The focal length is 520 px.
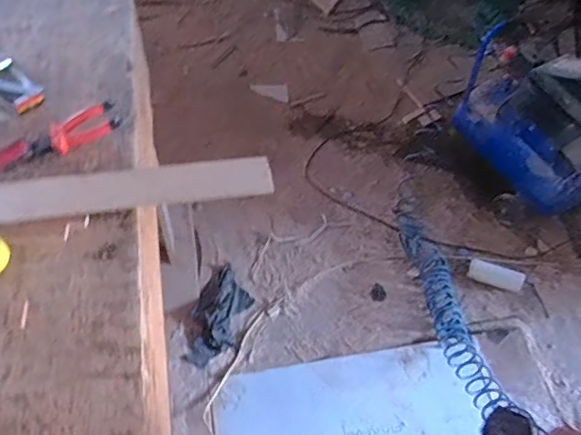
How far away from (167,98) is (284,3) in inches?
28.06

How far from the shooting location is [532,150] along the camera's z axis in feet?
5.371

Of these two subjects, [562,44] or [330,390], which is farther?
[562,44]

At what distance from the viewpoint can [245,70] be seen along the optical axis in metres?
2.070

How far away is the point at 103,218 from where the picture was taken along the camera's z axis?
0.816 meters

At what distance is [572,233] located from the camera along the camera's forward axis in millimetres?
1722

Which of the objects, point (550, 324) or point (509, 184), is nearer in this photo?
point (550, 324)

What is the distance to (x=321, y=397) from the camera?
1.407 meters

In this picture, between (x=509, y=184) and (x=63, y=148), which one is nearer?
(x=63, y=148)

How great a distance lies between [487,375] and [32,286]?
3.736ft

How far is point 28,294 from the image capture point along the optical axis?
751mm

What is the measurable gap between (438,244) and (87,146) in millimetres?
1160

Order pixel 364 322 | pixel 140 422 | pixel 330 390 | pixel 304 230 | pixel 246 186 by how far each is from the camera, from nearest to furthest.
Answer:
1. pixel 140 422
2. pixel 246 186
3. pixel 330 390
4. pixel 364 322
5. pixel 304 230

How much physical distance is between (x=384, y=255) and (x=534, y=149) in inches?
21.34

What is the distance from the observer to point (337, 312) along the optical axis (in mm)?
1587

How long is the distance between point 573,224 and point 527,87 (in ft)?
1.538

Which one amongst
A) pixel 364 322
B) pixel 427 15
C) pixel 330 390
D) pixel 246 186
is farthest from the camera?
pixel 427 15

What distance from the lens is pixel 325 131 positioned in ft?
6.688

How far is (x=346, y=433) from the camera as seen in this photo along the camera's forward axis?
1.376 metres

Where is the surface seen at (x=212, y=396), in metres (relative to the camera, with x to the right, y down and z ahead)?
(-0.220, 0.505, 1.404)

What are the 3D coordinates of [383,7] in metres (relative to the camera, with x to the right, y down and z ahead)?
(0.393, -0.904, 2.354)

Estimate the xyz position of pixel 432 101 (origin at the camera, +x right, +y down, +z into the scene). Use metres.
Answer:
(0.488, -0.398, 1.879)

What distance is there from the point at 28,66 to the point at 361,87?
4.290ft
